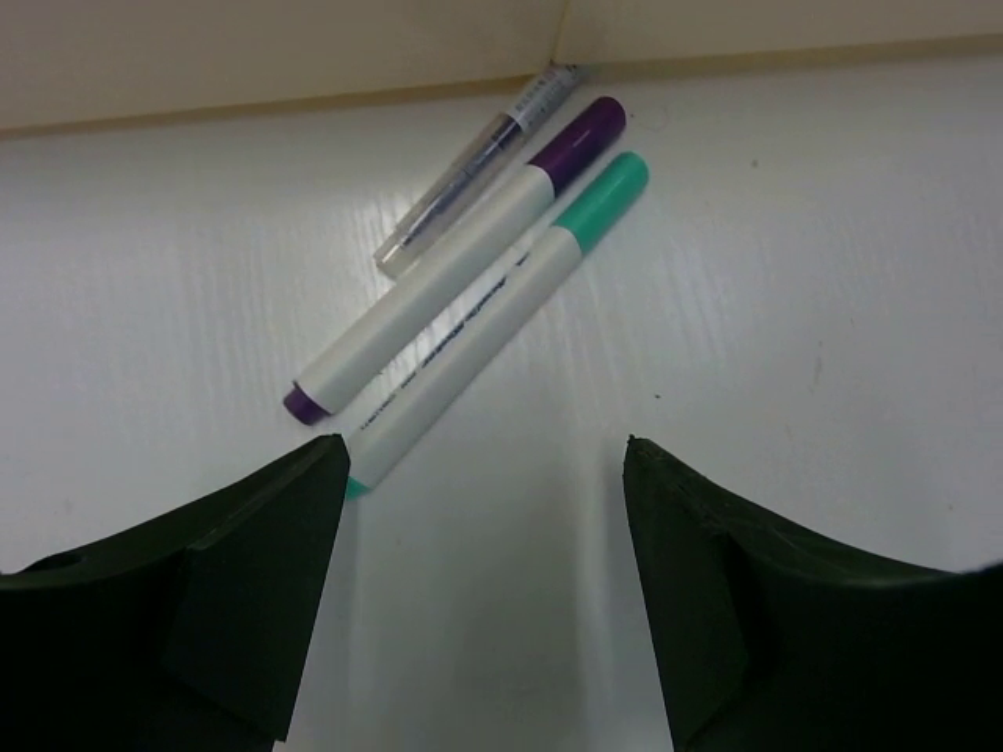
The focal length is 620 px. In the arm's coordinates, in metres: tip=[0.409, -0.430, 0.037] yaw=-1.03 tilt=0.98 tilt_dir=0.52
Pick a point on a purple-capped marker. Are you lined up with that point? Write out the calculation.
Purple-capped marker: at (464, 251)
Spot straight below the gripper: (480, 451)
Offset right in the picture: about -0.004 m
Offset up in the picture: about 0.055 m
Picture right, in the arm's axes = (cos(yaw), sin(yaw)) = (cos(-1.03), sin(-1.03)) = (0.515, -0.857)
Picture up, in the arm's axes = (-sin(yaw), cos(yaw)) = (0.857, 0.515)
Move = offset right * picture right + offset up * picture up = -0.004 * (0.515, -0.857) + 0.055 * (0.857, 0.515) = (0.045, 0.032) m
New position = tip + move = (0.409, -0.430) + (0.045, 0.032) = (0.454, -0.398) m
Length of the move = sqrt(0.045^2 + 0.032^2) = 0.055 m
Lined up (within 0.02 m)? 0.055 >= 0.02, so no
